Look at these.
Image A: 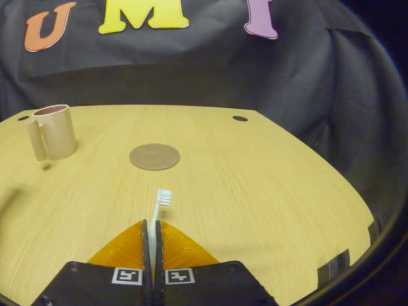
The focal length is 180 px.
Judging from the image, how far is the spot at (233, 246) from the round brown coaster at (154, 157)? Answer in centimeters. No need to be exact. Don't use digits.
twenty-three centimetres

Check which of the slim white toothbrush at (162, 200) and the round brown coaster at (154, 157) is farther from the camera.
the round brown coaster

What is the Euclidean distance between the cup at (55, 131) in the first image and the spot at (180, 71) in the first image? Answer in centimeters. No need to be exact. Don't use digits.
fifty-three centimetres

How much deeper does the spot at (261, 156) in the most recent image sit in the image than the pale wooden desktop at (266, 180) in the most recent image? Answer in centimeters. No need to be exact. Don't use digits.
nine centimetres

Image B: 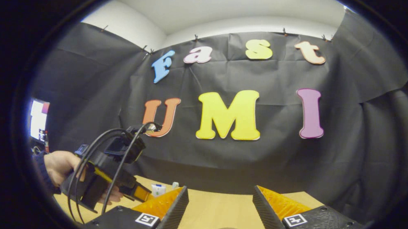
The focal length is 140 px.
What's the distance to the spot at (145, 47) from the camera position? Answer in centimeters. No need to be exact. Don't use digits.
one hundred twenty-eight centimetres

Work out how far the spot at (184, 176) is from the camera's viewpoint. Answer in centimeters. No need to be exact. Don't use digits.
seventy-two centimetres

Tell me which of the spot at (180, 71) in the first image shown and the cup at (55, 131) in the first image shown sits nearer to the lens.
the cup at (55, 131) in the first image shown

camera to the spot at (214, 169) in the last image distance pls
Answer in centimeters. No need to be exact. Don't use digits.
sixty-eight centimetres

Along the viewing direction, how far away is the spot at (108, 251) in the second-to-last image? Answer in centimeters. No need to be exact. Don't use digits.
eight centimetres

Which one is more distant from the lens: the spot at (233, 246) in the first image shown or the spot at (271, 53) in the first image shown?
the spot at (271, 53) in the first image shown

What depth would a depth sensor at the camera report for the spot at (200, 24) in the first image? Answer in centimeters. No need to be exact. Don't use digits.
fifty centimetres

